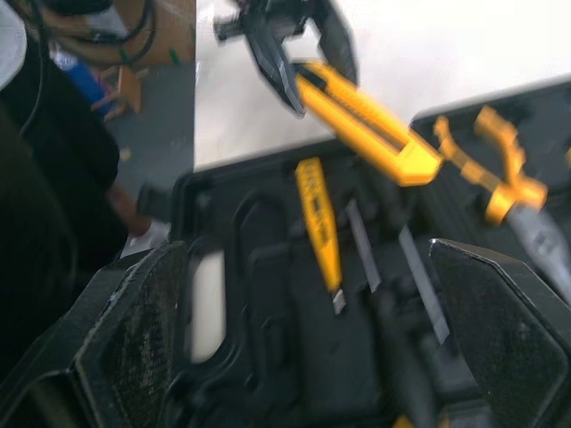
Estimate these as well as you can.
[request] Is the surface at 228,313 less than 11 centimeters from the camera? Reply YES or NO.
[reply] NO
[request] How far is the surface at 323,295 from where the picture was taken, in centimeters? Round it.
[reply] around 22 centimeters
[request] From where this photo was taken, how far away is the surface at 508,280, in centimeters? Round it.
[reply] around 7 centimeters
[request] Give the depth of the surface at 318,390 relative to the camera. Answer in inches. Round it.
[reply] around 7 inches
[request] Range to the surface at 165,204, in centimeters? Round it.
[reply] around 27 centimeters
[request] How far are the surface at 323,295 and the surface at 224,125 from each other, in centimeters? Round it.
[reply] around 22 centimeters
